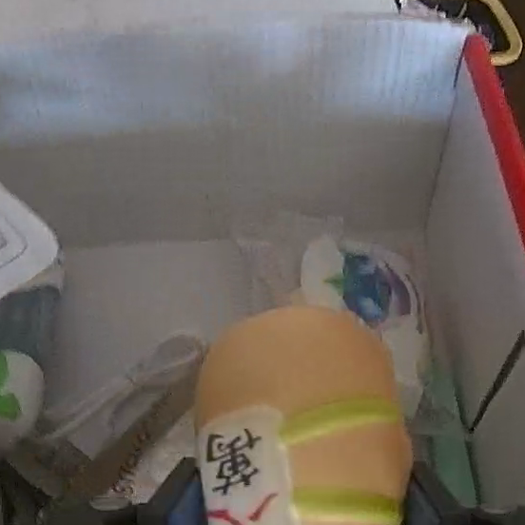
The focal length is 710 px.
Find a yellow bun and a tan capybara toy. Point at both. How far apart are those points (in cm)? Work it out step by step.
Yellow bun: at (303, 358), depth ≈ 12.8 cm
Tan capybara toy: at (303, 452), depth ≈ 11.5 cm
Offset across the image ≈ 1.5 cm
Depth offset = 12.8 - 11.5 = 1.3 cm
Straight-line distance = sqrt(offset across the image^2 + depth offset^2) = sqrt(1.5^2 + 1.3^2) = 2.0 cm
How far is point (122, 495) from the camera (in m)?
0.18
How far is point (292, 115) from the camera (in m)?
0.25
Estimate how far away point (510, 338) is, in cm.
20.3
